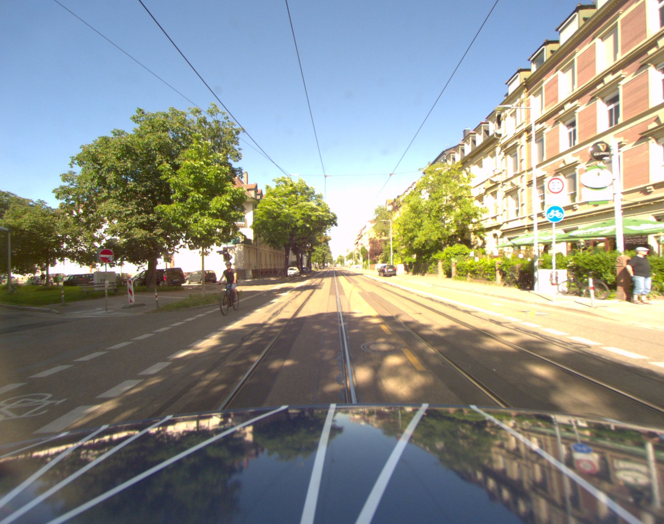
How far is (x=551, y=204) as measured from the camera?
9350 millimetres

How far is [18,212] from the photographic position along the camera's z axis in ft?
71.1

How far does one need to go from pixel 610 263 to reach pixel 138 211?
23539 millimetres

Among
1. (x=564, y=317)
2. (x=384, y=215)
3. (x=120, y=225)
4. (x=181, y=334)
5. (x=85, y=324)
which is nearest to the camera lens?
(x=181, y=334)

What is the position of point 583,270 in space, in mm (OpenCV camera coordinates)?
(9687, 322, 10373)

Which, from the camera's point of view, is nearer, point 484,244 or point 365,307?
point 365,307

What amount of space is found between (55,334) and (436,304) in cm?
1259

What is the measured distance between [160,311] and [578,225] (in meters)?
24.0

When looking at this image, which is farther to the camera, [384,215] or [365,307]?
[384,215]

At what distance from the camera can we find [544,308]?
9207 millimetres

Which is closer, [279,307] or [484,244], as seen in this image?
[279,307]

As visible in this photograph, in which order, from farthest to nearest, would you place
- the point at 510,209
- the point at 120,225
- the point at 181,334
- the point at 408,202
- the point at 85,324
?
the point at 408,202
the point at 510,209
the point at 120,225
the point at 85,324
the point at 181,334

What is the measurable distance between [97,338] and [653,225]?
21144mm

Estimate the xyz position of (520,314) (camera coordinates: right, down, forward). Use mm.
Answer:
(5996, 1677, 8555)

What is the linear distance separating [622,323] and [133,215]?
22678 mm

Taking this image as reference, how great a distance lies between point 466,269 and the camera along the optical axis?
1993 cm

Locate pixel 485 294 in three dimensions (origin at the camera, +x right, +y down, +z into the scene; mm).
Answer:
(7698, 1613, 13491)

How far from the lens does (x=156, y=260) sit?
764 inches

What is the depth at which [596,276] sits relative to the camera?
10082 millimetres

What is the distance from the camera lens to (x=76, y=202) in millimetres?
18513

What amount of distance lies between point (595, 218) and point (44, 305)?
3054 centimetres

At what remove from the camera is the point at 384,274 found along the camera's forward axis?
108 feet

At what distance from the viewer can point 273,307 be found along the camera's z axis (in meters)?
11.2
